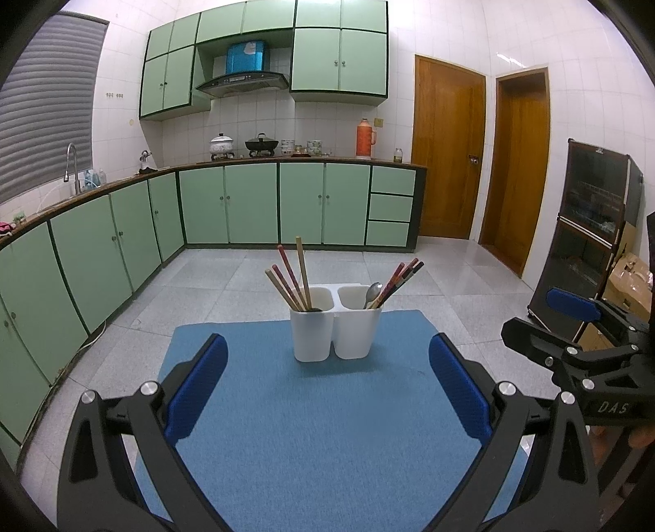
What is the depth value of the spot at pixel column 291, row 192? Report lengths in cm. 197.2 centimetres, roughly.
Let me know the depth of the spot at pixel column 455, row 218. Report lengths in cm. About 264.2 centimetres from the camera.
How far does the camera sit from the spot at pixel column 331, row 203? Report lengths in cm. It's roughly 201.5 centimetres from the lens.
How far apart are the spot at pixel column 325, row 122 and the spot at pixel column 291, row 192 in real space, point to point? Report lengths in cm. Looks like 88.1 centimetres.
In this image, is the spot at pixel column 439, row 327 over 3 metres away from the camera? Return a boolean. False
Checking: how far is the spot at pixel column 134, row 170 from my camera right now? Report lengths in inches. Depth: 69.3 inches.
